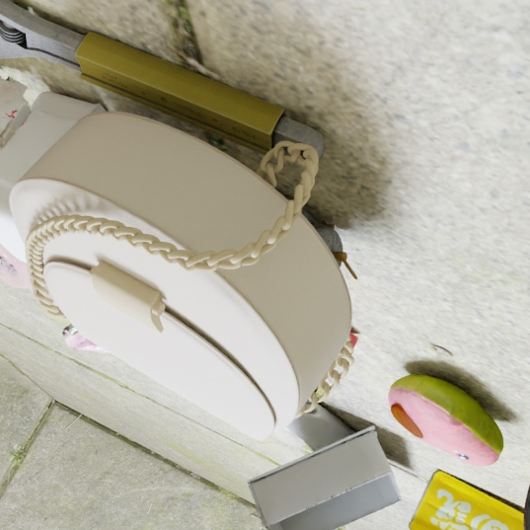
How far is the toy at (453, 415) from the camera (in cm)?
77.0
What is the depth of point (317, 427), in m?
1.103
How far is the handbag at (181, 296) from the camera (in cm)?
55.5
